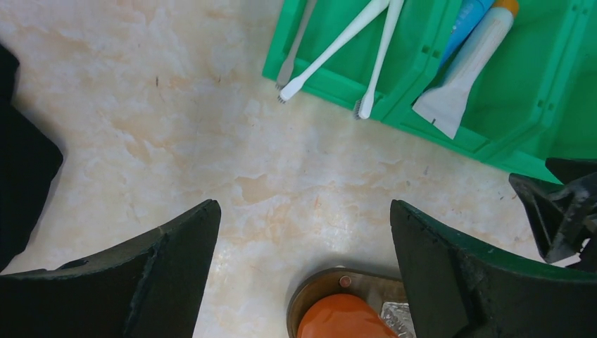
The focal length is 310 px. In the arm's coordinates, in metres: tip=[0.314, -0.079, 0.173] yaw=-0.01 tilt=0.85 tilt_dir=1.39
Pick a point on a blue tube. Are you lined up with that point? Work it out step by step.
Blue tube: pixel (463, 24)
Spot straight below the gripper: (273, 182)
Gap right in the picture ≈ 0.181 m
Gap up in the picture ≈ 0.155 m
Picture right, in the arm's axes = (cos(yaw), sin(yaw)) = (cos(-0.01), sin(-0.01)) = (1.000, -0.010)
Picture up, in the arm's axes = (-sin(yaw), cos(yaw)) = (0.010, 1.000)
Move = gap right * picture right + gap up * picture up = 0.181 * (1.000, -0.010) + 0.155 * (0.010, 1.000) = (0.183, 0.153) m
Target = tip + move = (0.314, -0.079) + (0.183, 0.153) = (0.497, 0.074) m
Length of the move = sqrt(0.183^2 + 0.153^2) = 0.239 m
Lined up (within 0.02 m)? 0.239 >= 0.02, so no
